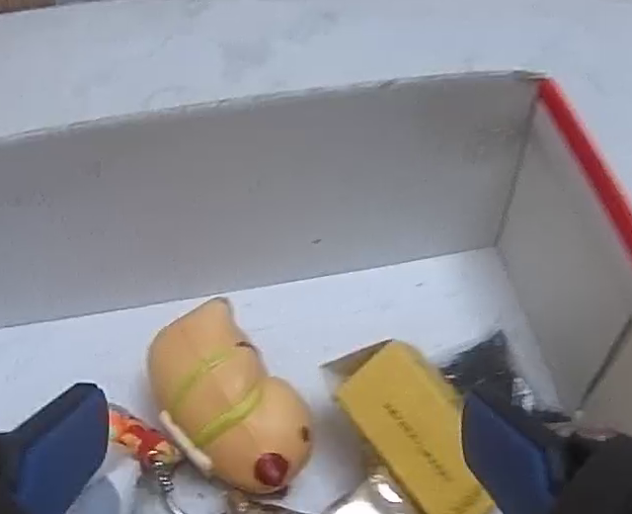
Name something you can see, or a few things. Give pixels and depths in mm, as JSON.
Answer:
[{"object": "yellow carton", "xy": [410, 442], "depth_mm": 246}, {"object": "yellow animal toy", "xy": [227, 402], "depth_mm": 258}]

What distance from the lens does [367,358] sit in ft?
0.875

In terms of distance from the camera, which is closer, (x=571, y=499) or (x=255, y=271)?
(x=571, y=499)

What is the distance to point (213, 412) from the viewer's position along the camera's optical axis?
258 millimetres

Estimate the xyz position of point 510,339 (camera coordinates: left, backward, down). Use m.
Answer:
(-0.089, -0.327, 0.038)

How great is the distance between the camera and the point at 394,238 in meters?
0.337

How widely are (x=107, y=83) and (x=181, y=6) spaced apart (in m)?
0.094

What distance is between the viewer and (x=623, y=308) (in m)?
0.247

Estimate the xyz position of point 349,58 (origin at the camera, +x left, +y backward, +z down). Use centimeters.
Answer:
(-2.1, -45.7, -12.6)

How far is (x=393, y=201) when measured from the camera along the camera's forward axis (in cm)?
31.8

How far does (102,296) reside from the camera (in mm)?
322

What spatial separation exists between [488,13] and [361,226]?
25.4 centimetres

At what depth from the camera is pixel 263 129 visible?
0.905ft

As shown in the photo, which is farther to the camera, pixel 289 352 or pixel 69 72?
pixel 69 72

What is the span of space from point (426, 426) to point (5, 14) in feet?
1.421

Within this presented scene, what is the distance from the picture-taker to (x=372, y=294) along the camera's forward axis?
0.342m

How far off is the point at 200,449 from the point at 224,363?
33mm

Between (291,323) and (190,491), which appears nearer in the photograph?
(190,491)
